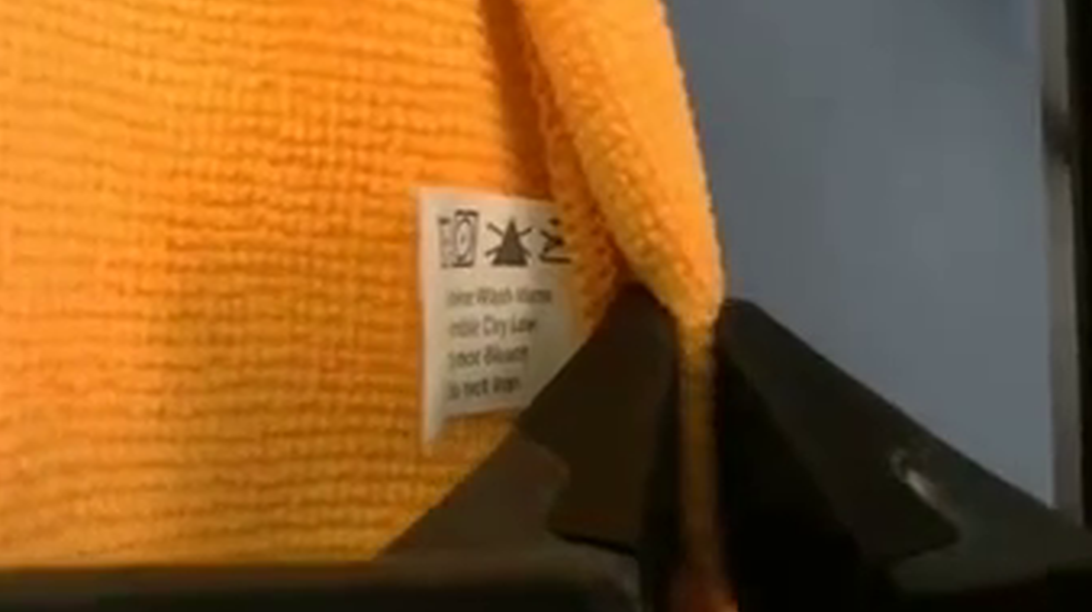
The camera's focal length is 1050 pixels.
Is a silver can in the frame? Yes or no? no
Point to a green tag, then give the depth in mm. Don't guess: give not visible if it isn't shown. not visible
